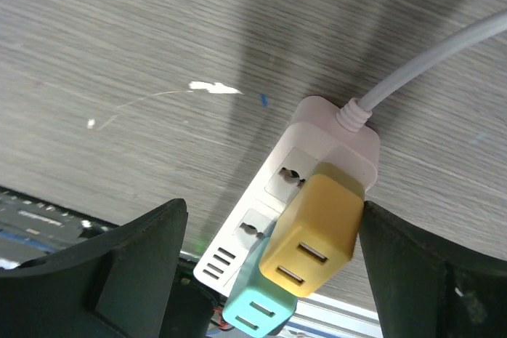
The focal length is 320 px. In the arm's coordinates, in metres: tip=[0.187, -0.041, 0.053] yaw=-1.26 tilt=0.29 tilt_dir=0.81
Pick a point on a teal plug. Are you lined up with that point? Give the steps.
Teal plug: pixel (261, 304)
Spot straight below the gripper: (269, 205)
Gap right in the picture: about 0.000 m
Gap up in the picture: about -0.038 m
Picture right, in the arm's axes = (cos(yaw), sin(yaw)) = (cos(-1.26), sin(-1.26)) = (0.306, -0.952)
Picture up, in the arm's axes = (-sin(yaw), cos(yaw)) = (0.952, 0.306)
Move = gap right * picture right + gap up * picture up = 0.000 * (0.306, -0.952) + (-0.038) * (0.952, 0.306) = (-0.036, -0.012) m
New position = tip + move = (0.187, -0.041) + (-0.036, -0.012) = (0.151, -0.053) m
Length of the move = sqrt((-0.036)^2 + (-0.012)^2) = 0.038 m
Lined up (within 0.02 m)? 0.038 >= 0.02, so no
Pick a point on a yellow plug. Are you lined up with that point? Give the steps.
Yellow plug: pixel (308, 252)
Spot straight below the gripper: (269, 205)
Gap right in the picture: about 0.020 m
Gap up in the picture: about 0.003 m
Picture right, in the arm's axes = (cos(yaw), sin(yaw)) = (cos(-1.26), sin(-1.26)) = (0.306, -0.952)
Picture up, in the arm's axes = (-sin(yaw), cos(yaw)) = (0.952, 0.306)
Move = gap right * picture right + gap up * picture up = 0.020 * (0.306, -0.952) + 0.003 * (0.952, 0.306) = (0.009, -0.018) m
New position = tip + move = (0.187, -0.041) + (0.009, -0.018) = (0.196, -0.059) m
Length of the move = sqrt(0.009^2 + (-0.018)^2) = 0.02012 m
Lined up (within 0.02 m)? 0.02012 >= 0.02, so no
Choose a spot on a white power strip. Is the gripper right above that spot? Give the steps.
White power strip: pixel (314, 142)
Spot straight below the gripper: (269, 205)
Gap right in the picture: about 0.019 m
Gap up in the picture: about 0.029 m
Picture right, in the arm's axes = (cos(yaw), sin(yaw)) = (cos(-1.26), sin(-1.26)) = (0.306, -0.952)
Picture up, in the arm's axes = (-sin(yaw), cos(yaw)) = (0.952, 0.306)
Move = gap right * picture right + gap up * picture up = 0.019 * (0.306, -0.952) + 0.029 * (0.952, 0.306) = (0.033, -0.009) m
New position = tip + move = (0.187, -0.041) + (0.033, -0.009) = (0.220, -0.050) m
Length of the move = sqrt(0.033^2 + (-0.009)^2) = 0.034 m
Lined up (within 0.02 m)? 0.034 >= 0.02, so no
